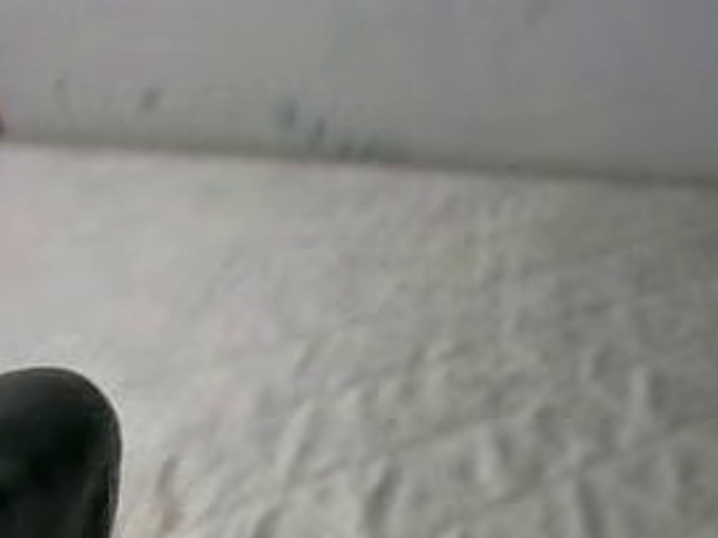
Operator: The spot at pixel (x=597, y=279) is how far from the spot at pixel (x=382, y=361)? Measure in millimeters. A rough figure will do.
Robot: It's about 280 mm.
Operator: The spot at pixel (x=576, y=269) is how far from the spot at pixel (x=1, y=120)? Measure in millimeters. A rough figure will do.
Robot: It's about 813 mm.
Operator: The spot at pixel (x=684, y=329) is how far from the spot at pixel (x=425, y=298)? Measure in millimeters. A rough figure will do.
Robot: It's about 241 mm.
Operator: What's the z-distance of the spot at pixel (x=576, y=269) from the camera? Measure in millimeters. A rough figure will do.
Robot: 1091 mm from the camera.
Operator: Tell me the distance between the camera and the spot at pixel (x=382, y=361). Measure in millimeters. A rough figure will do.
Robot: About 908 mm.
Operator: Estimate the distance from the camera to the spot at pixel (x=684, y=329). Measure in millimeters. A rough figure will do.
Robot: The depth is 968 mm.
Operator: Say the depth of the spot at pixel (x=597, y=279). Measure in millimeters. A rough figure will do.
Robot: It's 1071 mm away.
